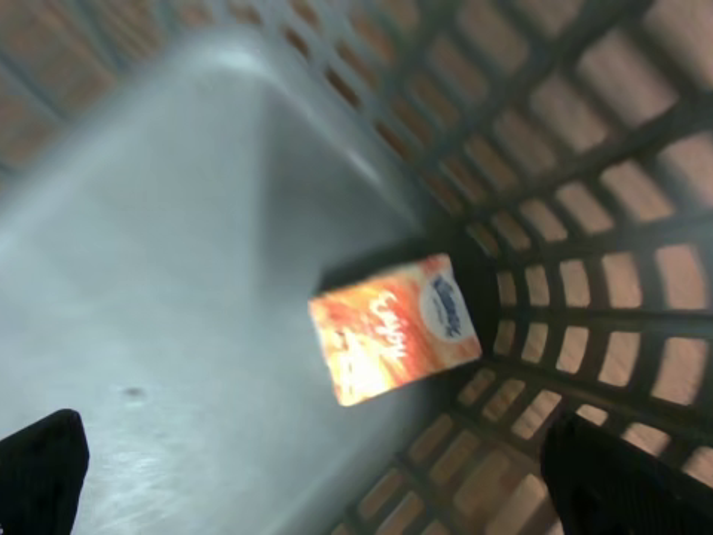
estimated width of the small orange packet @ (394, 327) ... 7.1 cm
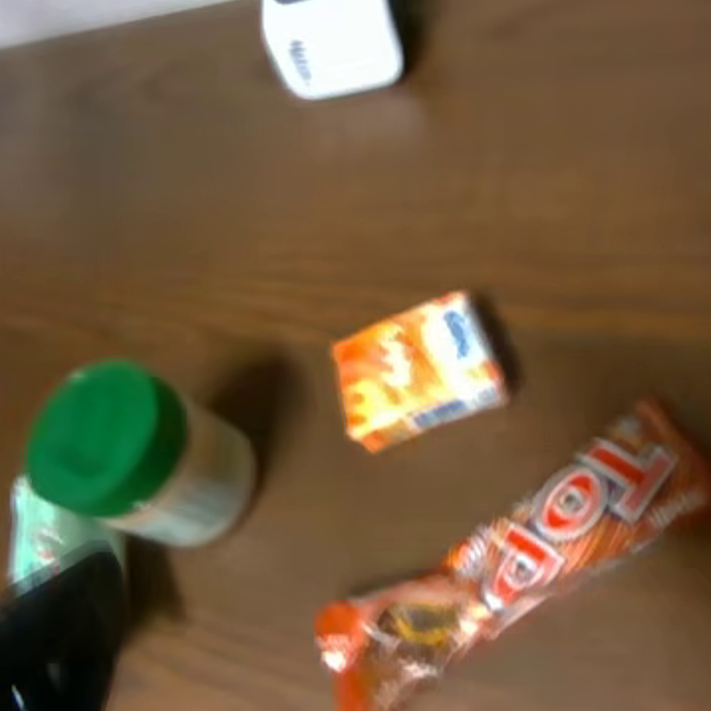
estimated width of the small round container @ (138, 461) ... 6.1 cm
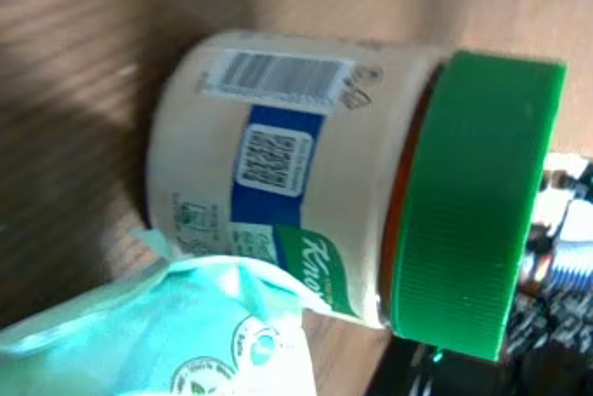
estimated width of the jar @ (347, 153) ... 5.2 cm
